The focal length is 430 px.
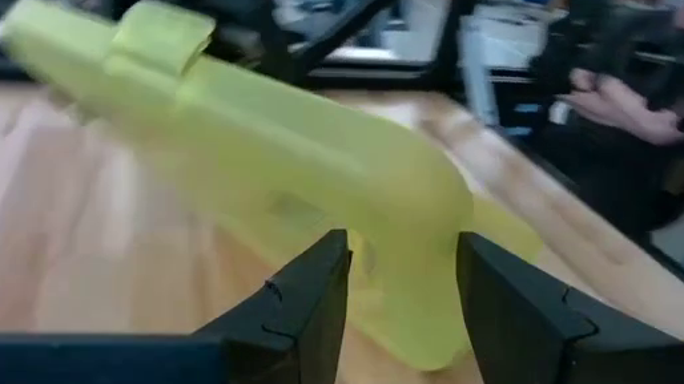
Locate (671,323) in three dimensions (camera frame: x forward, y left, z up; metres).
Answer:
(0.296, -0.238, -0.095)

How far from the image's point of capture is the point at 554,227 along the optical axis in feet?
1.23

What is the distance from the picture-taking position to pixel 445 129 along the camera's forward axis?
516 millimetres

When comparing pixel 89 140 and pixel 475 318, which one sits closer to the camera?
pixel 475 318

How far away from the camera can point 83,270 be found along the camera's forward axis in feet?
0.86

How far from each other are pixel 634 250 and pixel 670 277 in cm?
3.4

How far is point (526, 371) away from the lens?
7.0cm

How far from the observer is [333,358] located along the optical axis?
8.7 centimetres

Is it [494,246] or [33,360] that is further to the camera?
[494,246]

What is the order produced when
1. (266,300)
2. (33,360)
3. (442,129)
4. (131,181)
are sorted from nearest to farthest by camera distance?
1. (33,360)
2. (266,300)
3. (131,181)
4. (442,129)

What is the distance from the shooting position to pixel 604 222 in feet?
1.30

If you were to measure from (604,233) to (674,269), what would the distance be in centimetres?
6.0

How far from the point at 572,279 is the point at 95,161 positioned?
38.5 cm

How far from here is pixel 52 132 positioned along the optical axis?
377 mm

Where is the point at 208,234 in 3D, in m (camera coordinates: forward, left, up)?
(0.304, 0.091, -0.029)

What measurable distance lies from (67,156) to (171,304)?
0.18 m

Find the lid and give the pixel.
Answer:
(289,162)

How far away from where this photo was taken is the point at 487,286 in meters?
0.08
